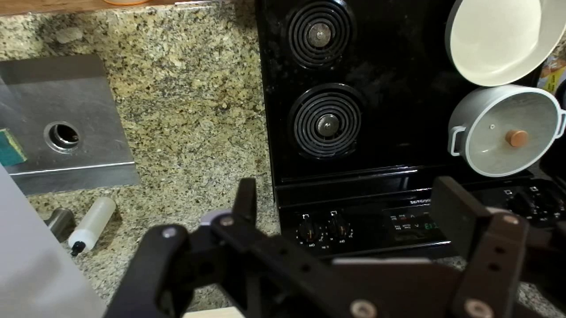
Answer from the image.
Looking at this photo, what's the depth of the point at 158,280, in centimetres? 8.6cm
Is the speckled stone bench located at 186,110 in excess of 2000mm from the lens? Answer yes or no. no
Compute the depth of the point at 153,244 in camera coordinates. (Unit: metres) 0.100m
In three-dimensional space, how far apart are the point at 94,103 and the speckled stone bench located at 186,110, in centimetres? 34.7cm
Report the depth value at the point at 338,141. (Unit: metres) 0.927m
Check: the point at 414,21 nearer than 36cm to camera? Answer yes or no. no
